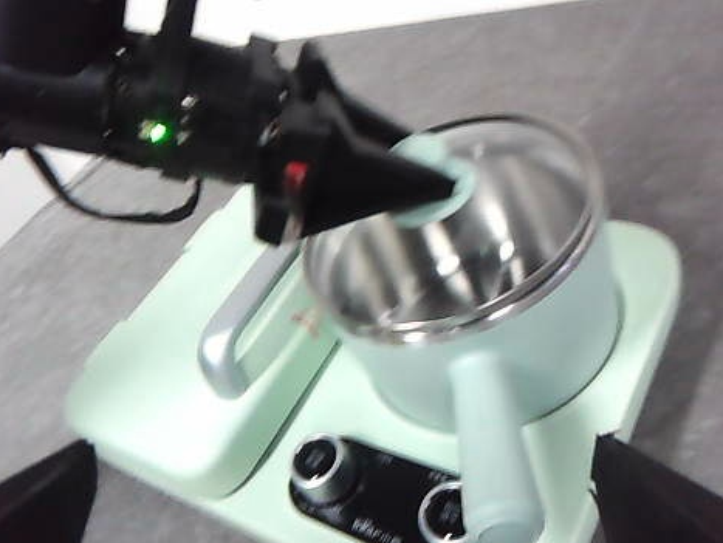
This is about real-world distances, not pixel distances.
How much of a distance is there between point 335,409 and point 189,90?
216mm

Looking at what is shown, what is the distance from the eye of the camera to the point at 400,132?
36.5cm

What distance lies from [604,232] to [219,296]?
0.265 meters

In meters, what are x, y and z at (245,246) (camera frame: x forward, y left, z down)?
(0.516, 0.086, -0.018)

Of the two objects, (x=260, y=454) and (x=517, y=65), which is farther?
(x=517, y=65)

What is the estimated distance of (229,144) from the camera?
0.302 metres

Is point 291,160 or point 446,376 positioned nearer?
point 291,160

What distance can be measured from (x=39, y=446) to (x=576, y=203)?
492 mm

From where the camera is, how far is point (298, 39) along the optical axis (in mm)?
991

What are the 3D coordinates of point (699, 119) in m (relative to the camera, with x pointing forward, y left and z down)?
(0.558, -0.263, -0.118)

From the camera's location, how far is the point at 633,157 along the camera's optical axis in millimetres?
559

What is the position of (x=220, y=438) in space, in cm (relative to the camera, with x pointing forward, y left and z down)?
(39.9, 8.1, 9.7)

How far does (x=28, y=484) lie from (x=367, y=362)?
280 millimetres

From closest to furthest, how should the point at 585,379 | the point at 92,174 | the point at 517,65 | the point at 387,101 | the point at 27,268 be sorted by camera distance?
1. the point at 585,379
2. the point at 517,65
3. the point at 387,101
4. the point at 27,268
5. the point at 92,174

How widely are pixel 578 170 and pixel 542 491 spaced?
0.158 m

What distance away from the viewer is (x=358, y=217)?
0.336 meters

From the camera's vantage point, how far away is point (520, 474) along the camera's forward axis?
28.1 centimetres

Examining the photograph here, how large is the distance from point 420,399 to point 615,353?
0.350ft

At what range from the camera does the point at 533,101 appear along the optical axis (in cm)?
66.3

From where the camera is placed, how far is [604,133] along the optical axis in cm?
59.2

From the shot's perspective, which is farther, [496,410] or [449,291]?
[449,291]

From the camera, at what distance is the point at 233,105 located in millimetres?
296

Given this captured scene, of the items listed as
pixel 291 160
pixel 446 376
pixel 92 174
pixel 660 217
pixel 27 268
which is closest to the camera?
pixel 291 160
